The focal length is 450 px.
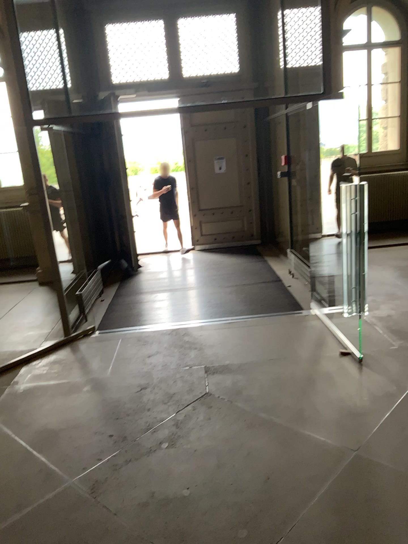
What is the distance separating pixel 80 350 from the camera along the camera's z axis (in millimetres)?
4711

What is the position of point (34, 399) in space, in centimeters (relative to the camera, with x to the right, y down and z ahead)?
(-144, 109, 381)

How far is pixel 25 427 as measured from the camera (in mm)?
3428

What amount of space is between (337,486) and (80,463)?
1610 mm

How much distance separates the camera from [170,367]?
4.16 metres

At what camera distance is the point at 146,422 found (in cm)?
333

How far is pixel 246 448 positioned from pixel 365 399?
1043mm

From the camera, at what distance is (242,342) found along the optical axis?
15.0 ft

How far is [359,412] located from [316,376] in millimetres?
601

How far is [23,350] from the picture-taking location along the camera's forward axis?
15.4ft

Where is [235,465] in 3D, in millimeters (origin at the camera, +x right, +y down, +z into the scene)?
(192, 1205, 2801)

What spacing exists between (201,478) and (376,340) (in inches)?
95.7

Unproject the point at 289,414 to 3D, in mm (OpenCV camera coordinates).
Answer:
(609, 1042, 3279)

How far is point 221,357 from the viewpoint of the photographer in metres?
4.29

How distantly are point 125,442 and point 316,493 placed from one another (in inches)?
52.1

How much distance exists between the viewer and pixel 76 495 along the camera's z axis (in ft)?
8.78

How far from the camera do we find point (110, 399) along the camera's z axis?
12.1 ft
